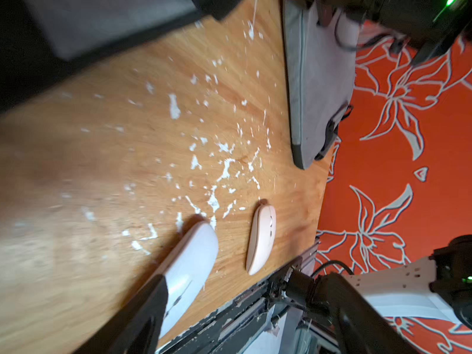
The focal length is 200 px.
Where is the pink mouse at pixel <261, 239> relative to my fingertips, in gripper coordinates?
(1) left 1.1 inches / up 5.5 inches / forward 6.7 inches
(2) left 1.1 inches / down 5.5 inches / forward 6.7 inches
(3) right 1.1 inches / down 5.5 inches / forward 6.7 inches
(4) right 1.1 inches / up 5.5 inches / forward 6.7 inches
3
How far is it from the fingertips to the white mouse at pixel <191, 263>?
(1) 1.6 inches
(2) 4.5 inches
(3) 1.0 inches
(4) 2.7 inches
2
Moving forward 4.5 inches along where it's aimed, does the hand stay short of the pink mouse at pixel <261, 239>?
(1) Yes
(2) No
1
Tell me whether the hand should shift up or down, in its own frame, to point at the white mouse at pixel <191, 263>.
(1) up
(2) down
2
